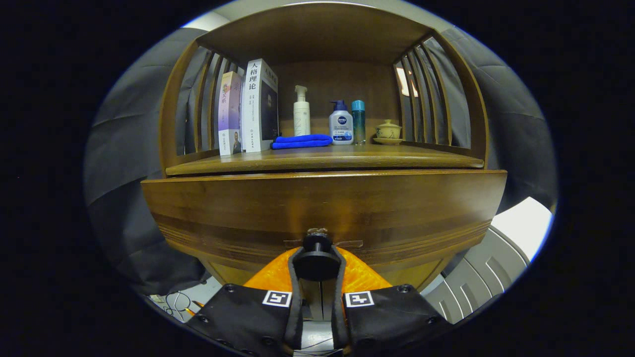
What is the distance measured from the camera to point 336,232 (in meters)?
0.15

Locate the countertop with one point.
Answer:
(322,159)

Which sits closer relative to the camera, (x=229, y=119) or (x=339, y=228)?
(x=339, y=228)

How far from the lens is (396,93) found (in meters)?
0.42

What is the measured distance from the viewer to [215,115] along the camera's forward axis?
0.986 ft

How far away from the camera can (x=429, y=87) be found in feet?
0.81

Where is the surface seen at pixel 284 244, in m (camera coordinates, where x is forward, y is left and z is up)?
(0.162, 0.040, -0.074)

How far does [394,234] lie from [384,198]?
0.173ft

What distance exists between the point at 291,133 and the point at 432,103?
41.2 cm

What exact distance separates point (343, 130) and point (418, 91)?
0.836 feet

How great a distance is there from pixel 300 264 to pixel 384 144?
405 millimetres

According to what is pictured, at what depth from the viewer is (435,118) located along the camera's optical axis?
27.2cm

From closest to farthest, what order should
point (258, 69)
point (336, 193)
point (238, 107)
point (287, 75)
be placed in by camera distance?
point (336, 193), point (258, 69), point (238, 107), point (287, 75)

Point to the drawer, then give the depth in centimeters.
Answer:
(322, 208), 14.6 centimeters

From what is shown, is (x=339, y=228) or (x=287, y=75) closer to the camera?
(x=339, y=228)

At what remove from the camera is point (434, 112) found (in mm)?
269

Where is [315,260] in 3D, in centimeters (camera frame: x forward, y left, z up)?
(10.9, 0.4, -6.4)

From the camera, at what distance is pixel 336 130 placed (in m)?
0.38

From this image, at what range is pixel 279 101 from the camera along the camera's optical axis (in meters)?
0.45
